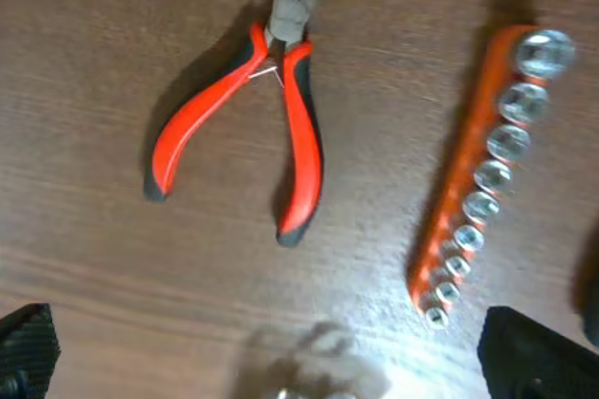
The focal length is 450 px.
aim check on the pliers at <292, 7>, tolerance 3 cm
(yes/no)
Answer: no
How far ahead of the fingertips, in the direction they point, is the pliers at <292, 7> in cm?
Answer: 9.3 cm
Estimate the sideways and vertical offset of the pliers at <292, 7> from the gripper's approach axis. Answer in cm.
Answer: right: 1.0 cm, then up: 5.6 cm
